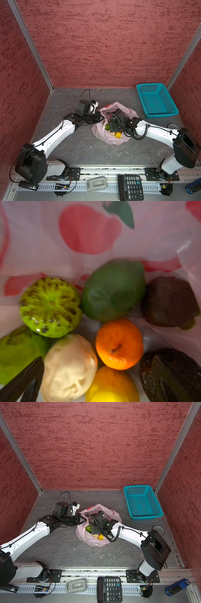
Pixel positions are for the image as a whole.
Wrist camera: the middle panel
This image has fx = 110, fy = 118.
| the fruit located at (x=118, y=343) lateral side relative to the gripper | right |
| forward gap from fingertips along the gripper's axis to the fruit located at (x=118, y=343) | 3.8 cm |
